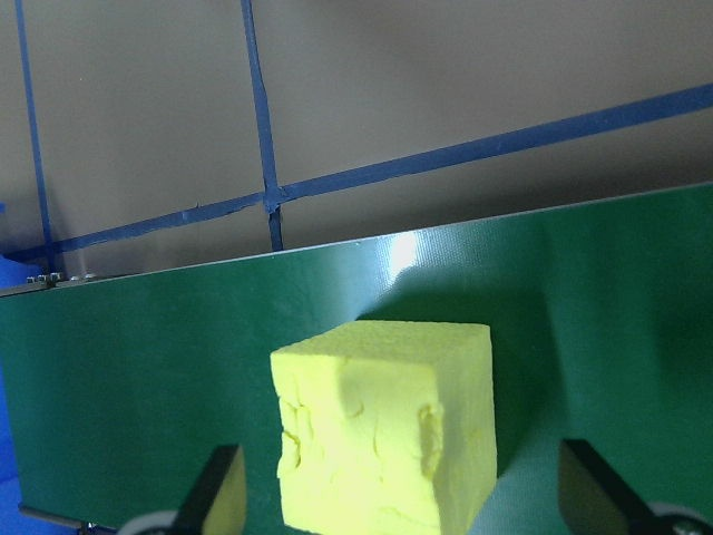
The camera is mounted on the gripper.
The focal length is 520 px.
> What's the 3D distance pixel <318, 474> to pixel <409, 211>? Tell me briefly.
Best guess: 15.3 cm.
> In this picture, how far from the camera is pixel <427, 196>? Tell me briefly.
27.6 cm from the camera.
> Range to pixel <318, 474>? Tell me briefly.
Roughly 17.3 cm from the viewpoint.
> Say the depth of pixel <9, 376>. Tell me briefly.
35.6 cm.
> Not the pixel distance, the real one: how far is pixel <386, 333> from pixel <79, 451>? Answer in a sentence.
It's about 24.6 cm.
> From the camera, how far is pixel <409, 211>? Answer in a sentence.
The camera is 28.2 cm from pixel <409, 211>.
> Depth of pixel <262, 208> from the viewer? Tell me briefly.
Roughly 33.0 cm.
